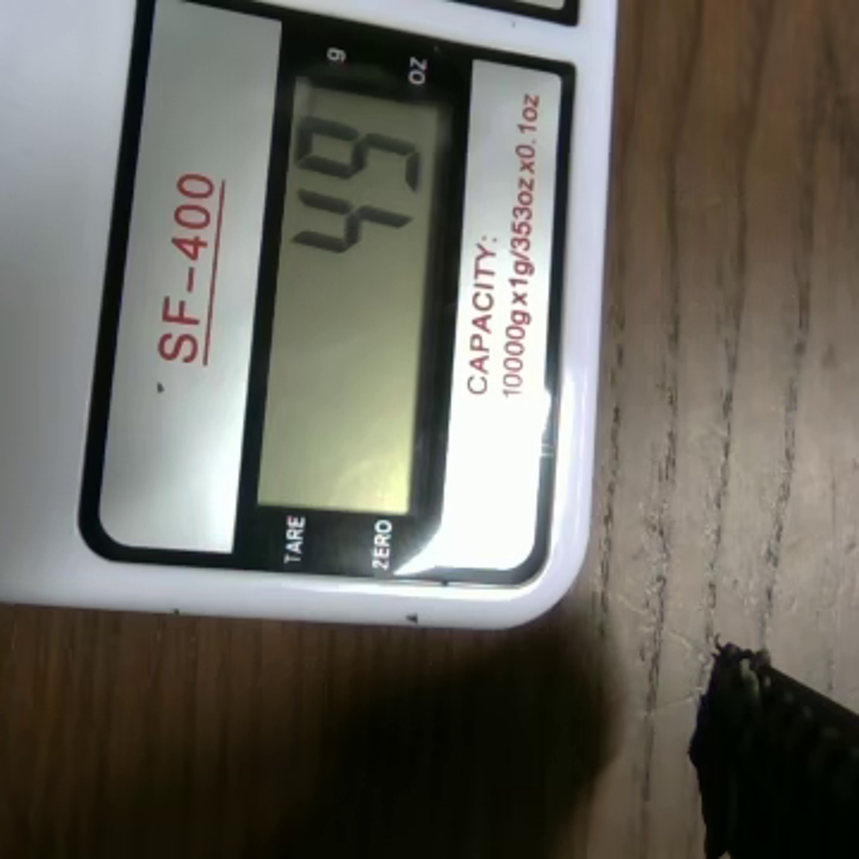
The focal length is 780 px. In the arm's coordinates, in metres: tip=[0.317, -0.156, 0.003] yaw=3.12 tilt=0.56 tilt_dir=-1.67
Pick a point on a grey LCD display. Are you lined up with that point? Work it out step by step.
Grey LCD display: at (363, 194)
Going straight down, the gripper lands at: (333, 680)
Error right in the image ≈ 0.003 m
Error up in the image ≈ 0.063 m
Image right, in the arm's axes = (cos(yaw), sin(yaw)) = (cos(3.12), sin(3.12)) = (-1.000, 0.022)
Image up, in the arm's axes = (-sin(yaw), cos(yaw)) = (-0.022, -1.000)
Move = error right * image right + error up * image up = 0.003 * (-1.000, 0.022) + 0.063 * (-0.022, -1.000) = (-0.004, -0.063) m
Goal = tip + move = (0.317, -0.156) + (-0.004, -0.063) = (0.313, -0.219) m
Distance to move = sqrt((-0.004)^2 + (-0.063)^2) = 0.063 m
Lined up (within 0.02 m)? 0.063 >= 0.02, so no
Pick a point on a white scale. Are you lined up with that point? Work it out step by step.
White scale: at (103, 330)
Going straight down, the gripper lands at: (333, 680)
Error right in the image ≈ -0.028 m
Error up in the image ≈ 0.044 m
Image right, in the arm's axes = (cos(yaw), sin(yaw)) = (cos(3.12), sin(3.12)) = (-1.000, 0.022)
Image up, in the arm's axes = (-sin(yaw), cos(yaw)) = (-0.022, -1.000)
Move = error right * image right + error up * image up = -0.028 * (-1.000, 0.022) + 0.044 * (-0.022, -1.000) = (0.027, -0.045) m
Goal = tip + move = (0.317, -0.156) + (0.027, -0.045) = (0.344, -0.201) m
Distance to move = sqrt(0.027^2 + (-0.045)^2) = 0.052 m
Lined up (within 0.02 m)? 0.052 >= 0.02, so no
